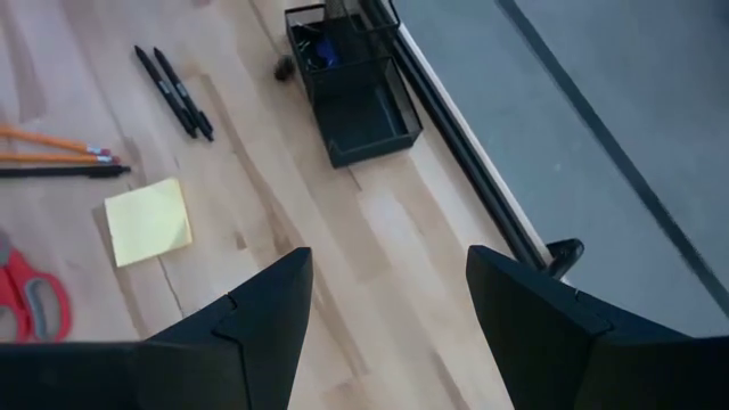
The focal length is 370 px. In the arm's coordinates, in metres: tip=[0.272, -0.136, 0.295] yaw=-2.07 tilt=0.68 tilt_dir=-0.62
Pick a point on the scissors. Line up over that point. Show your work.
Scissors: pixel (37, 319)
Going straight down, the gripper lands at: (347, 309)
Offset right in the image ≈ -0.302 m
Offset up in the image ≈ -0.013 m
Image right, in the arm's axes = (cos(yaw), sin(yaw)) = (cos(-2.07), sin(-2.07)) = (-0.479, -0.878)
Image up, in the arm's axes = (-sin(yaw), cos(yaw)) = (0.878, -0.479)
Move = offset right * image right + offset up * image up = -0.302 * (-0.479, -0.878) + (-0.013) * (0.878, -0.479) = (0.133, 0.271) m
New position = tip + move = (0.272, -0.136) + (0.133, 0.271) = (0.405, 0.135) m
Length of the move = sqrt(0.133^2 + 0.271^2) = 0.302 m
Lined up before moving (within 0.02 m)? 0.302 >= 0.02, so no
